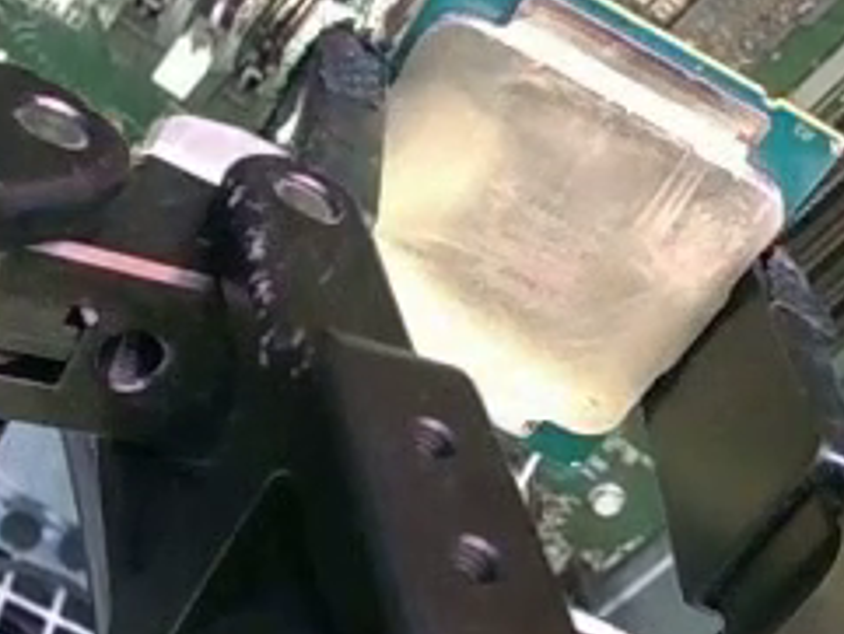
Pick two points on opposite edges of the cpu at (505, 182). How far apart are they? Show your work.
Actual span ≈ 4.1 cm
Edges: (385, 112), (718, 306)
Span in pixels = sqrt((718 - 385)^2 + (306 - 112)^2) = 385 px
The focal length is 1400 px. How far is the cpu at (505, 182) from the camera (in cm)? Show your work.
Distance = focal length * actual span / span in pixels = 1400 * 4.1 / 385 = 14.9 cm
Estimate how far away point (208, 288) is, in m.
0.106
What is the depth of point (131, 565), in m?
0.102
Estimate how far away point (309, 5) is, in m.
0.242
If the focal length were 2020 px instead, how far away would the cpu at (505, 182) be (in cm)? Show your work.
Distance = focal length * actual span / span in pixels = 2020 * 4.1 / 385 = 21.5 cm
